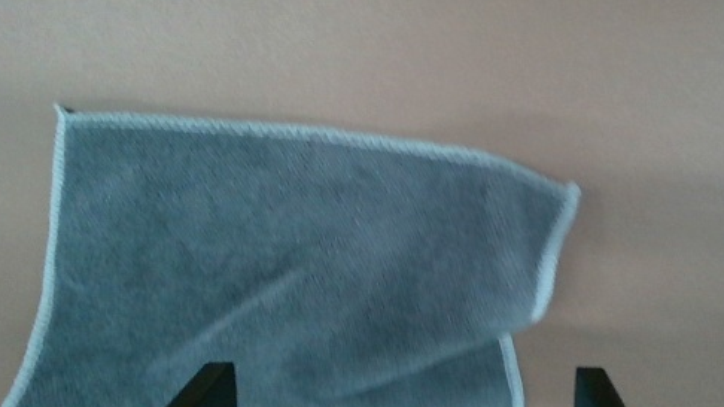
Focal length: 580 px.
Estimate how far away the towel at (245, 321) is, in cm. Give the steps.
Real size ~ 22.4 cm
Edge pixels: (42, 290), (516, 364)
Size in pixels = sqrt((516 - 42)**2 + (364 - 290)**2) = 480 px
Distance from the camera = focal length * real size / size in pixels = 580 * 22.4 / 480 = 27.1 cm
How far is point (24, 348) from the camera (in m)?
0.272
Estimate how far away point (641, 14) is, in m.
0.249
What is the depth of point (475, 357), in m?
0.265
